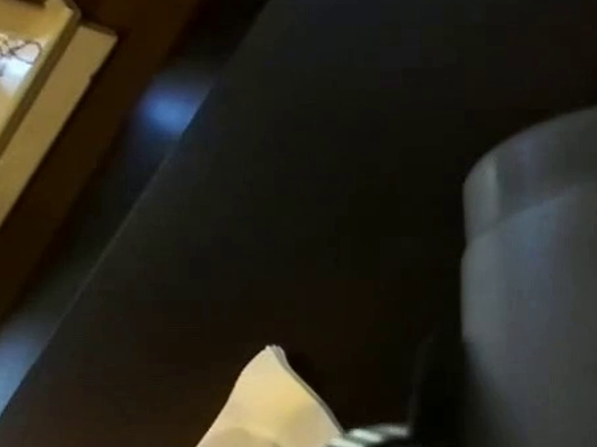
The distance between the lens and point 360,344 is 44.1 centimeters.
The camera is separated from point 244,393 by 47.3 centimeters.
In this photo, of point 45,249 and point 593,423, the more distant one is point 45,249.
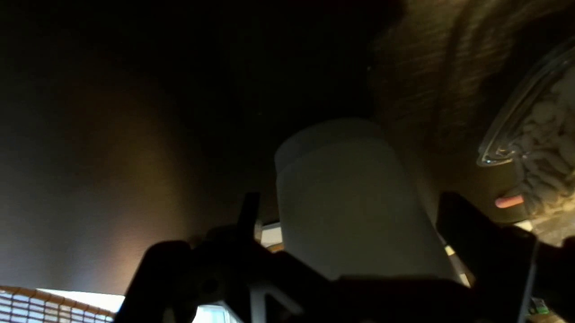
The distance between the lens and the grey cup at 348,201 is 13.1 centimeters.
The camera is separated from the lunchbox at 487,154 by 21.0 centimeters.
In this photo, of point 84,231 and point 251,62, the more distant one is point 84,231.
